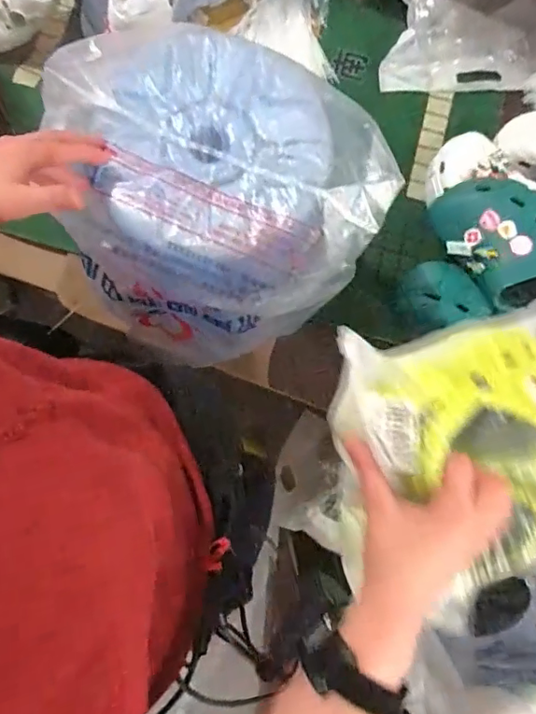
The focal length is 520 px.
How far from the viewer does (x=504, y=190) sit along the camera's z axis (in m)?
0.653

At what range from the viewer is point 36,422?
278 millimetres

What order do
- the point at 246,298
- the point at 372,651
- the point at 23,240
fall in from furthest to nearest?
1. the point at 23,240
2. the point at 246,298
3. the point at 372,651

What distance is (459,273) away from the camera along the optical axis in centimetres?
67.0

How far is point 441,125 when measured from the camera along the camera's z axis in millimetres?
857

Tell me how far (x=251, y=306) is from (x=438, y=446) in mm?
232

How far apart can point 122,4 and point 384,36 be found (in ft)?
1.476

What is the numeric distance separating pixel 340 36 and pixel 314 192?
52.1 cm

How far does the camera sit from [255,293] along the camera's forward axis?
1.696ft

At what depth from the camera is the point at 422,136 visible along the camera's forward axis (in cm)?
84.4

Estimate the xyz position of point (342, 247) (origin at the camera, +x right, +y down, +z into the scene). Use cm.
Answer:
(7.5, -11.4, 52.6)

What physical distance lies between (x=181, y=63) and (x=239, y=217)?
18.4 centimetres

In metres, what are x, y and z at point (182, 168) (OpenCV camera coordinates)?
(-0.087, -0.193, 0.511)

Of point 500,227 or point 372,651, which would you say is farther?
point 500,227

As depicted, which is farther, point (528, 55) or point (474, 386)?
point (528, 55)

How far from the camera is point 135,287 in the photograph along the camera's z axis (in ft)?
1.845

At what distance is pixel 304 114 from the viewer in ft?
1.751

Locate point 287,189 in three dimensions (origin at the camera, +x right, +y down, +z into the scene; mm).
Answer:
(18, -170, 513)

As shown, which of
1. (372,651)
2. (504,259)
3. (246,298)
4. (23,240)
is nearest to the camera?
(372,651)

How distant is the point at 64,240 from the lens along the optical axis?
79.2cm

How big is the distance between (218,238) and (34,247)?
44.1 centimetres

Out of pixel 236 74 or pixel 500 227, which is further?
pixel 500 227

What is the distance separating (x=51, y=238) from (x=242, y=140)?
16.38 inches
